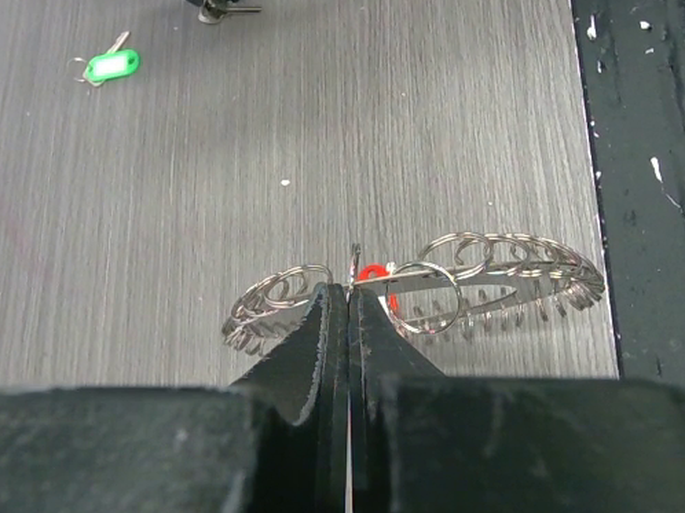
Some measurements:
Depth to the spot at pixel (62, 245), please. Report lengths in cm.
41.3cm
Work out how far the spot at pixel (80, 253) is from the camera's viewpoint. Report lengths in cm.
40.5cm
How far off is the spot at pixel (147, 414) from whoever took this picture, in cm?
3.4cm
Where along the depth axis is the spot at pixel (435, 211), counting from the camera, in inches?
12.6in
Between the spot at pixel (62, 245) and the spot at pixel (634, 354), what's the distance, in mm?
391mm
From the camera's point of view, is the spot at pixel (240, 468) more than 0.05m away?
no
